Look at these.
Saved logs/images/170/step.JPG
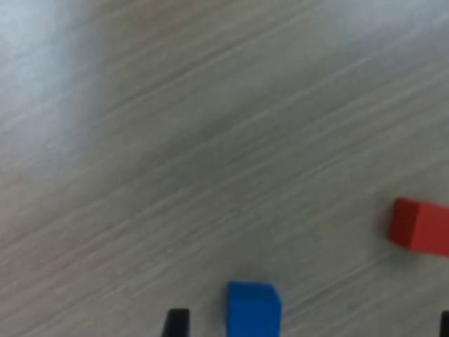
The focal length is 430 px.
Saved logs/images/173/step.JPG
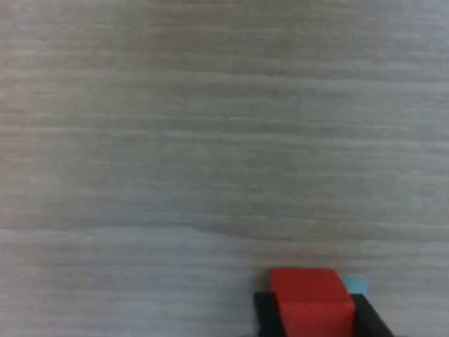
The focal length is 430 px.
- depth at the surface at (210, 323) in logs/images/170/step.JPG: 240 mm
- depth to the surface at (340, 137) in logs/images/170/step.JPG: 237 mm
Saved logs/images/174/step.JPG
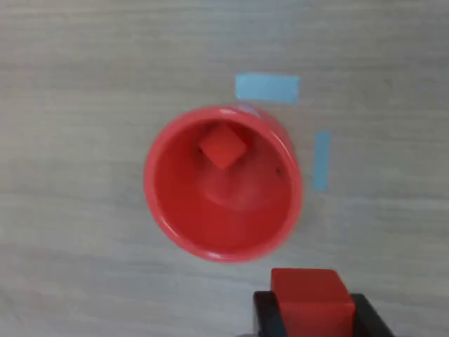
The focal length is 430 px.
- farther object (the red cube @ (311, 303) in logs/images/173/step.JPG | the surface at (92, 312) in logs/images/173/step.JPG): the surface at (92, 312) in logs/images/173/step.JPG
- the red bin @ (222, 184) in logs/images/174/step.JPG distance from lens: 323 mm
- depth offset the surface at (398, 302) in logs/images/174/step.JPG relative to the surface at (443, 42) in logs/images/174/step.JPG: 57 mm
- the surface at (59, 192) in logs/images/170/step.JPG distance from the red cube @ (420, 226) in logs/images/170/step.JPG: 187 mm
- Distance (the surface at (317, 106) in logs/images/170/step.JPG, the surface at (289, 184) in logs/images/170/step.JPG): 46 mm
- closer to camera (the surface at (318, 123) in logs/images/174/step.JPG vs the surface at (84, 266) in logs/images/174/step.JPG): the surface at (318, 123) in logs/images/174/step.JPG
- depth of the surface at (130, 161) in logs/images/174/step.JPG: 341 mm
